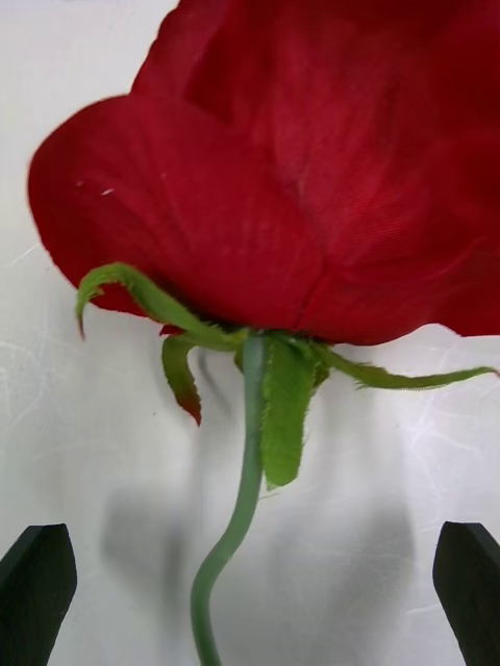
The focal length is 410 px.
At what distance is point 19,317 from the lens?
11.6cm

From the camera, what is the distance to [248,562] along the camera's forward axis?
11.7cm

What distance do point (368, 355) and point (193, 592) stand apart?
8.4cm

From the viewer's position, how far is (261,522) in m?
0.116

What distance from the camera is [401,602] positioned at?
0.116 meters

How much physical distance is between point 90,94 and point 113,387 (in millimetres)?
84

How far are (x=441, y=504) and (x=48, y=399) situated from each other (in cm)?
11.6

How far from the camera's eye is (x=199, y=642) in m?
0.117

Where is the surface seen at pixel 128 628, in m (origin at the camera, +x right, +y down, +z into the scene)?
(-0.034, 0.085, 0.117)

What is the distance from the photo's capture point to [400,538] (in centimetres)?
11.6

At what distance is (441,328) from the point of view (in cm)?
11.5

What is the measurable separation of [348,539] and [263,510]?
2.6 centimetres

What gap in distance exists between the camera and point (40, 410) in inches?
4.59

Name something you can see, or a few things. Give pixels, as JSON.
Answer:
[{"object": "red rose", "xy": [303, 177]}]

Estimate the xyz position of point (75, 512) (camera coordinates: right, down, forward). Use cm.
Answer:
(-4.9, 5.1, 11.7)
